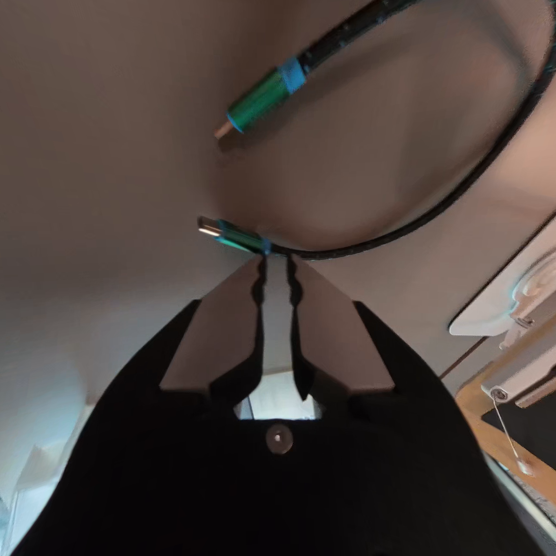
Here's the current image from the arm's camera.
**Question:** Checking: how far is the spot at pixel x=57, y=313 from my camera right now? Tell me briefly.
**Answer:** It's about 13.9 cm away.

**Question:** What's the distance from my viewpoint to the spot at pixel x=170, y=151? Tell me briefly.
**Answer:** I'd estimate 11.1 cm.

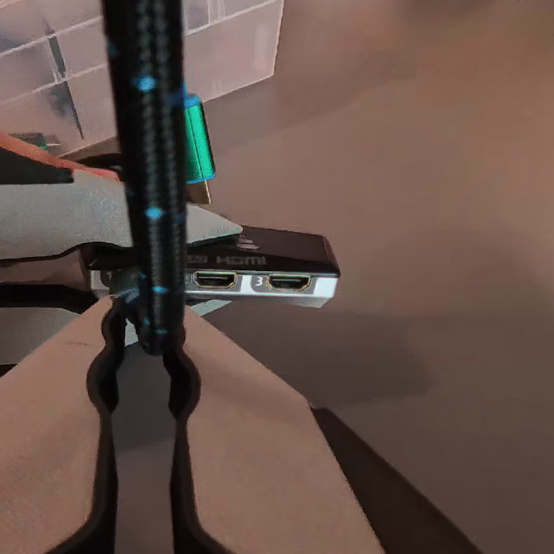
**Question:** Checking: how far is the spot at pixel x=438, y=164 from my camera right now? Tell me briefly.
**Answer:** It's about 33.2 cm away.

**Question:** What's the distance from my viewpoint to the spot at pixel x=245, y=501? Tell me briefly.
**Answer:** I'd estimate 7.4 cm.

